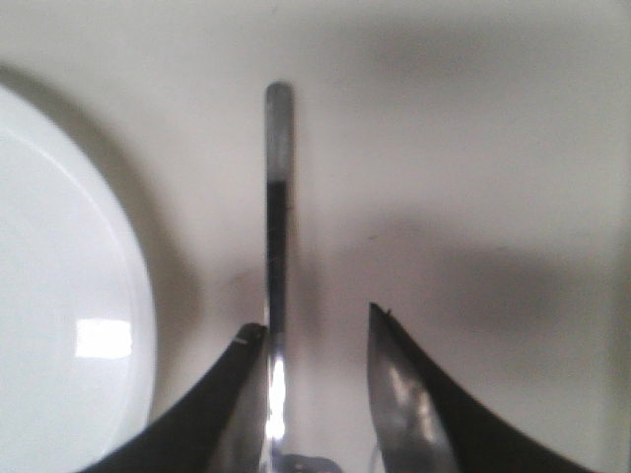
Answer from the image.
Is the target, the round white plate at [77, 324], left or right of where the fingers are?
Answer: Left
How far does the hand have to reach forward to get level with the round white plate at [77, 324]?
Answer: ~47 millimetres
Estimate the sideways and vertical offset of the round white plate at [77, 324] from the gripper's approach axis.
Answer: 84 millimetres left / 20 millimetres down
